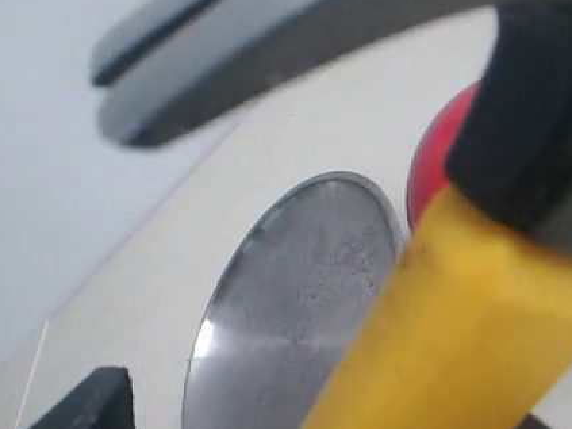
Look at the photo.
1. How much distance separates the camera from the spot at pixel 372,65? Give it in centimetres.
44.6 centimetres
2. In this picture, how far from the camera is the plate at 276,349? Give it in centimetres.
39.2 centimetres
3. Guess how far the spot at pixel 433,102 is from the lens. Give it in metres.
0.373 metres
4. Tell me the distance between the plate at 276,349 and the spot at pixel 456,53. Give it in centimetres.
19.7 centimetres
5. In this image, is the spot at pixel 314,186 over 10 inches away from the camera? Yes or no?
yes
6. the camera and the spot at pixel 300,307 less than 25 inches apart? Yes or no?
yes
